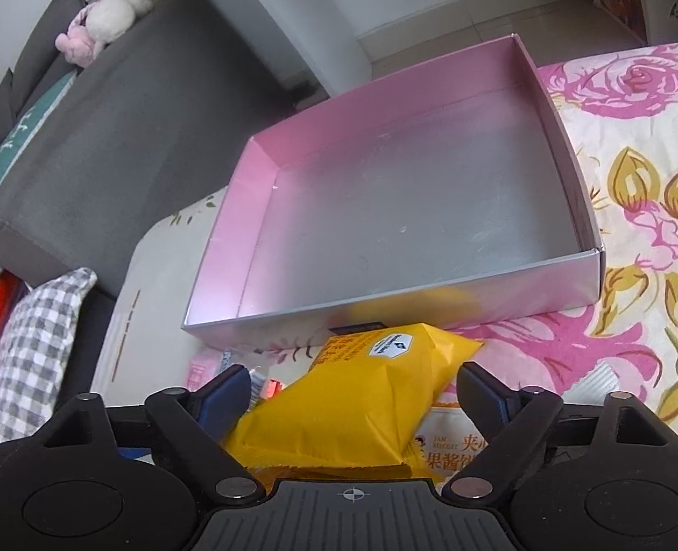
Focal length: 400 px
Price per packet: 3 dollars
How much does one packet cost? 3 dollars
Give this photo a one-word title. Gripper
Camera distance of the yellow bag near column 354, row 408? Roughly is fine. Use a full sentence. The depth at the yellow bag near column 354, row 408 is 11 cm.
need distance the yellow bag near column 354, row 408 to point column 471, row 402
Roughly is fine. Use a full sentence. Measured in 3D, the distance from the yellow bag near column 354, row 408 to point column 471, row 402 is 4 cm.
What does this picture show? A black gripper is at a shiny yellow packet in front of an empty open box on a flowery cloth, with a grey sofa behind.
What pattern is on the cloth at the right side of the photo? Pink and gold flowers on white
